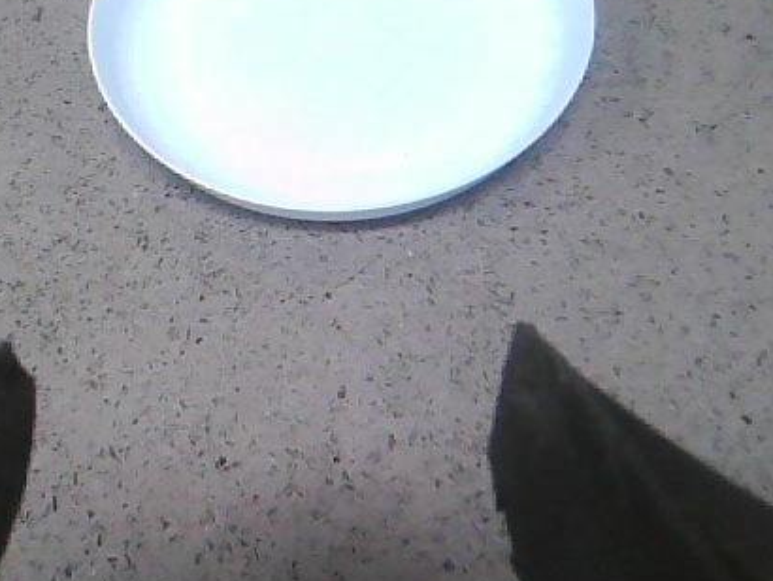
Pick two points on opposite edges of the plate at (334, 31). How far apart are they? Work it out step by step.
True size ~ 18.3 cm
Edge pixels: (89, 33), (592, 33)
Size in pixels = 592 - 89 = 503 px
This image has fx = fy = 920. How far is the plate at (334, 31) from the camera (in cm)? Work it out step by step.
Distance from the camera = focal length * true size / size in pixels = 920 * 18.3 / 503 = 33.5 cm
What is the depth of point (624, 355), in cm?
27.8
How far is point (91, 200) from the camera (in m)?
0.33
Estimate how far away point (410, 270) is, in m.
0.30
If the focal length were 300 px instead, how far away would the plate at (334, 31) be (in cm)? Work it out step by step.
Distance from the camera = focal length * true size / size in pixels = 300 * 18.3 / 503 = 10.9 cm
